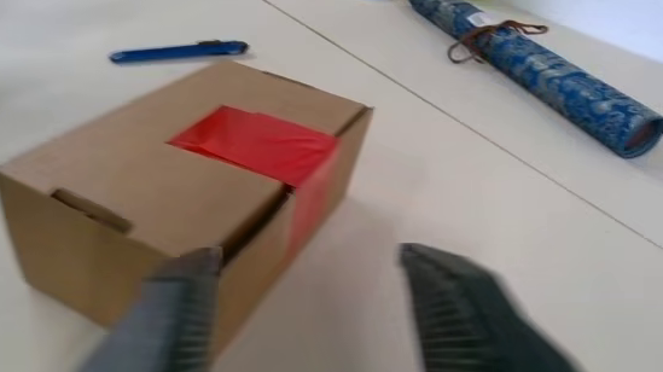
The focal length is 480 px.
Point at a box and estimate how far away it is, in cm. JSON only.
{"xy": [104, 202], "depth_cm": 15.3}
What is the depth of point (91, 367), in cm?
6.5
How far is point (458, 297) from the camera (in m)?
0.075
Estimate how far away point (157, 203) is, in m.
0.157
